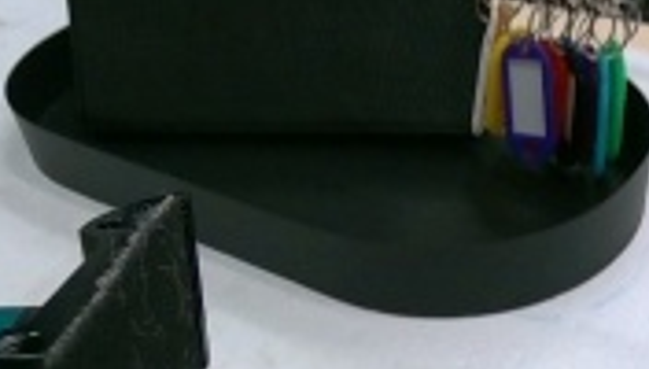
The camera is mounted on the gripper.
1. Work out how far the spot at pixel [20, 337] is from the spot at pixel [333, 363]. Measure in centimetres. Roughly is fine. Tell me briefly.
~17 cm
2. Say which is nearer to the lens: the spot at pixel [31, 319] or the spot at pixel [219, 27]. Tell me briefly.
I'd say the spot at pixel [31, 319].
3. From the camera, how far is the spot at pixel [20, 337], in centimetres? Roughly is fine. Tell me briefly.
It's about 8 cm away.
